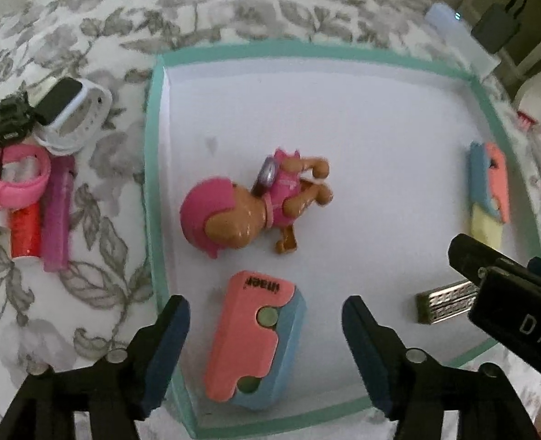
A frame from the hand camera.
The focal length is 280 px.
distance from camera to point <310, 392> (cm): 14.3
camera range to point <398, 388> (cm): 6.3
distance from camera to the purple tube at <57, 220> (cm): 14.4
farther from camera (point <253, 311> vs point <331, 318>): point <331, 318>
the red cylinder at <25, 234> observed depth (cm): 13.1
